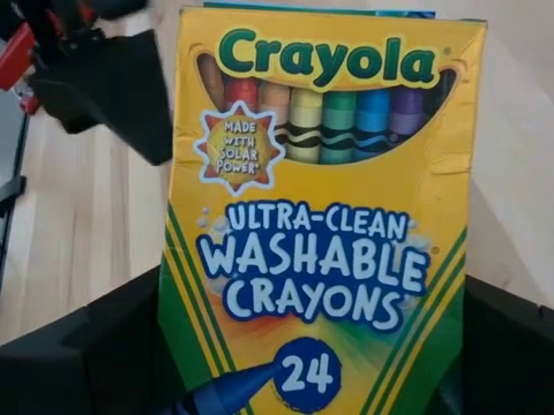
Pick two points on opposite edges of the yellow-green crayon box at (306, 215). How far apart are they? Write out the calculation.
Real size ≈ 6.4 cm
Opposite edges: (170, 205), (465, 227)
Apparent size = √((465 − 170)² + (227 − 205)²) = 296 px
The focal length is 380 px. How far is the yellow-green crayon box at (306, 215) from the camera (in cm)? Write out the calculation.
Depth = focal length × real size ÷ apparent size = 380 × 6.4 ÷ 296 = 8.2 cm
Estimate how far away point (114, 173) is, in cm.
34.5
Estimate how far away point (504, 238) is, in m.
0.166
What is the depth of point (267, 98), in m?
0.084
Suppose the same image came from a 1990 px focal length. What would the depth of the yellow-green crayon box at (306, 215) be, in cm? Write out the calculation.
Depth = focal length × real size ÷ apparent size = 1990 × 6.4 ÷ 296 = 43.0 cm
